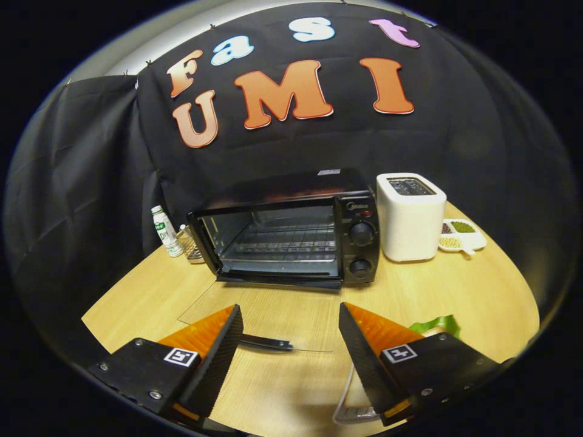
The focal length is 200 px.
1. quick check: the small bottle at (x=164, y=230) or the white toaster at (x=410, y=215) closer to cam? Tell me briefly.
Should be the white toaster.
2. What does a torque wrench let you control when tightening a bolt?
How much turning force is applied
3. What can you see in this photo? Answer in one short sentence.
A black oven, a white appliance, a small bottle, a knife and colourful letters on a black curtain, with gripper fingers in front.
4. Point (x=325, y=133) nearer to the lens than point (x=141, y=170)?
yes
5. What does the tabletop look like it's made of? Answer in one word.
Wood
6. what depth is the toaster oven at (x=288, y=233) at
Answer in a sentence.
It's roughly 49.8 centimeters from the lens.
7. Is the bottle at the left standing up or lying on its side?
Standing up
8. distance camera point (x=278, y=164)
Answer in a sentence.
The camera is 73.7 centimeters from point (x=278, y=164).
